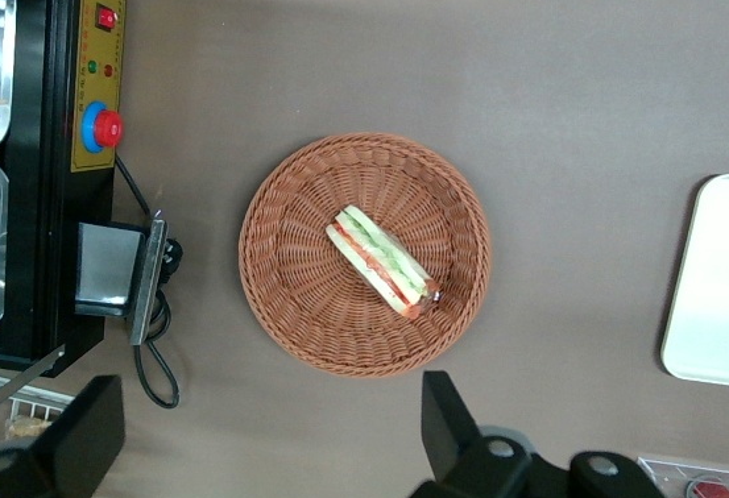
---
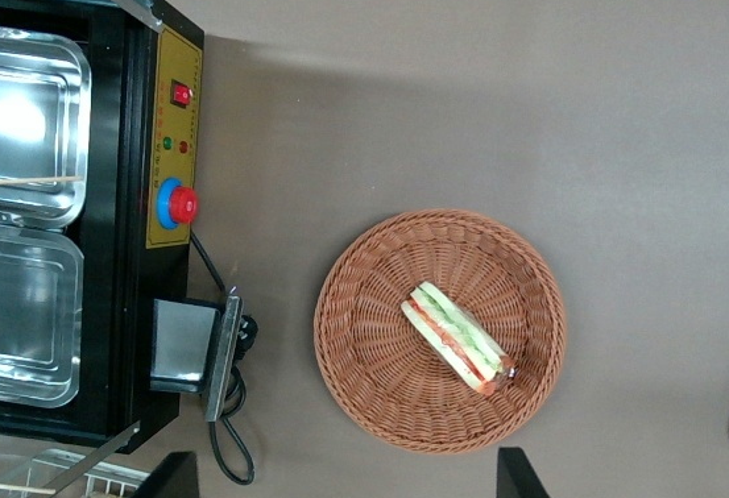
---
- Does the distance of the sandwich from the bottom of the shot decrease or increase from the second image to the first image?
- increase
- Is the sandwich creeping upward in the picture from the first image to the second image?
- no
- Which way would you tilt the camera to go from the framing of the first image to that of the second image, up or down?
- up
